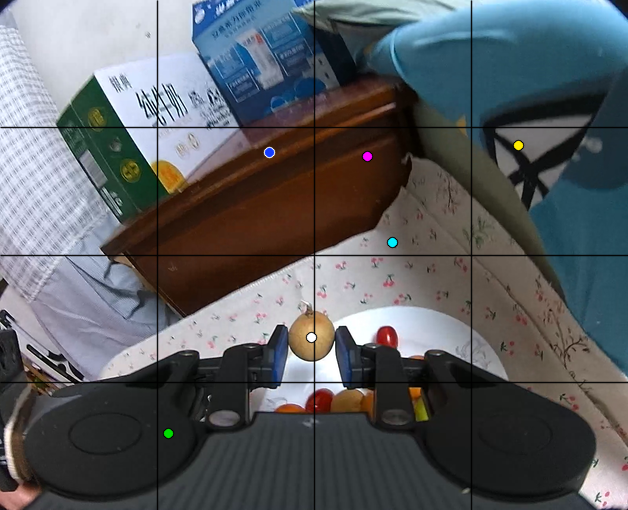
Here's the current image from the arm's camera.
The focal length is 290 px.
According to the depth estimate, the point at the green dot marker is 4.8 cm from the camera.
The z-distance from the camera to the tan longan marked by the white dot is 14.0 cm.
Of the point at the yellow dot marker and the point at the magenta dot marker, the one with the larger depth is the point at the magenta dot marker.
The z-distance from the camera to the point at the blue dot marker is 30.8 cm.
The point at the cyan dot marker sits 34.3 cm from the camera.
